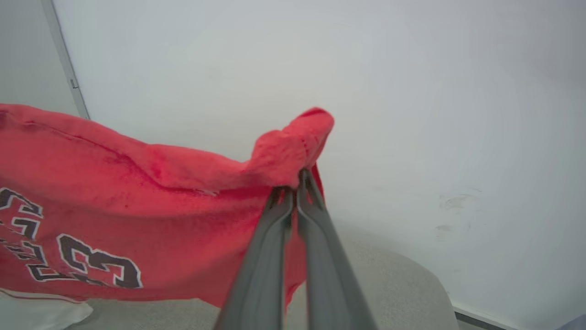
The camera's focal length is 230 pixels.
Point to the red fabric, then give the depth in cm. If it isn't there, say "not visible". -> (x=115, y=192), 11cm
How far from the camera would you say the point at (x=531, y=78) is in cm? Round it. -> Roughly 43cm from the viewpoint.
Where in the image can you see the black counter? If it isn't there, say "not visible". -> not visible
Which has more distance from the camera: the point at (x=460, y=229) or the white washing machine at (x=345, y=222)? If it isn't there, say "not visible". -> not visible
